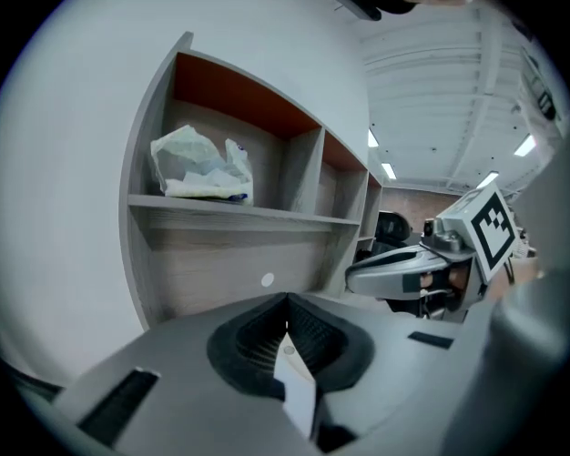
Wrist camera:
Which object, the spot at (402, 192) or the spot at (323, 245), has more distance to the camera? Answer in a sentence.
Comparing the spot at (323, 245) and the spot at (402, 192), the more distant object is the spot at (402, 192).

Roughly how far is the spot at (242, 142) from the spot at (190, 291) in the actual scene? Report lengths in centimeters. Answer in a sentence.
A straight line from the spot at (242, 142) to the spot at (190, 291) would be 38.4 cm long.

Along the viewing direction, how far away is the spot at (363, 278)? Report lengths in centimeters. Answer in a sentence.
The picture puts the spot at (363, 278) at a depth of 12.5 cm.

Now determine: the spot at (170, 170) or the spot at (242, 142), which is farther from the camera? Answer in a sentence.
Checking the spot at (170, 170) against the spot at (242, 142), the farther from the camera turns out to be the spot at (242, 142).

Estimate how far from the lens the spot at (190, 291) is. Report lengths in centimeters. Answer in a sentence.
The camera depth at the spot at (190, 291) is 28.0 cm.

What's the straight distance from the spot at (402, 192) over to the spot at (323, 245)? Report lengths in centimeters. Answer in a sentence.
The real-world distance between the spot at (402, 192) and the spot at (323, 245) is approximately 530.6 cm.

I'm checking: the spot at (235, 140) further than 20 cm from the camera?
Yes

